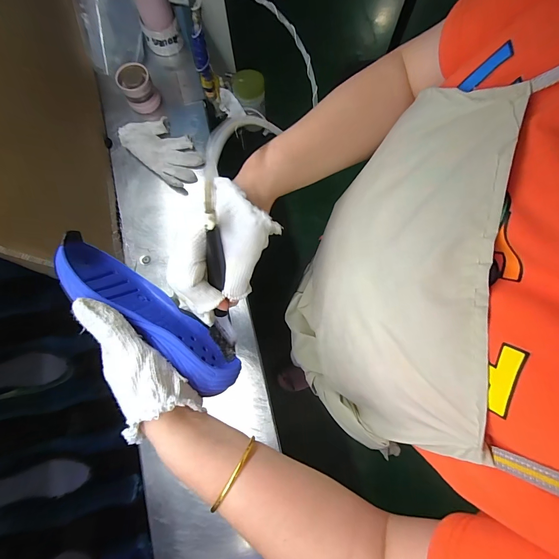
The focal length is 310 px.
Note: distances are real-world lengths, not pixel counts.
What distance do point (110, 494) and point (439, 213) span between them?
0.695 meters

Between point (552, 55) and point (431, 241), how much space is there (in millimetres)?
108

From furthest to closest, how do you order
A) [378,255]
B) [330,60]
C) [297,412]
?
[330,60] → [297,412] → [378,255]

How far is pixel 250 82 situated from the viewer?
2.425 feet

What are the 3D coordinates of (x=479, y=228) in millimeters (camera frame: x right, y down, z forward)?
(104, -26, 163)

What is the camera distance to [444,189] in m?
0.184

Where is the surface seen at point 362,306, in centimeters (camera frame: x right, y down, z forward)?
(6.1, 2.0, 22.8)

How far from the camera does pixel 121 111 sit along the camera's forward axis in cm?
68.3

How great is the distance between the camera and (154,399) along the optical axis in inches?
9.72

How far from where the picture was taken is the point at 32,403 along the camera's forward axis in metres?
0.593

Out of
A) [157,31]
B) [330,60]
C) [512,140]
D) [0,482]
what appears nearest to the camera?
[512,140]

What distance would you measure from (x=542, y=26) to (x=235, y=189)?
0.204m

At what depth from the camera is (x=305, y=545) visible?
8.70 inches

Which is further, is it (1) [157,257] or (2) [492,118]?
(1) [157,257]

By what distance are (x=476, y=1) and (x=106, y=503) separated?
2.694 feet

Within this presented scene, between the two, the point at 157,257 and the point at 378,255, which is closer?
the point at 378,255

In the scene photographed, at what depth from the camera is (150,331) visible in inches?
11.00

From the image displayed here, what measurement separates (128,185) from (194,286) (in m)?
0.481

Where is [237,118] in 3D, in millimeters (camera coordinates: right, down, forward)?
(-102, -391, 761)

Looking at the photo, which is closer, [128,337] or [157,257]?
[128,337]

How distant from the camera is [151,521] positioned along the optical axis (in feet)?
1.672

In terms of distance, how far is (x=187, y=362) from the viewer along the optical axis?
0.923 feet

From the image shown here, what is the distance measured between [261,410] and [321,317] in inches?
13.15
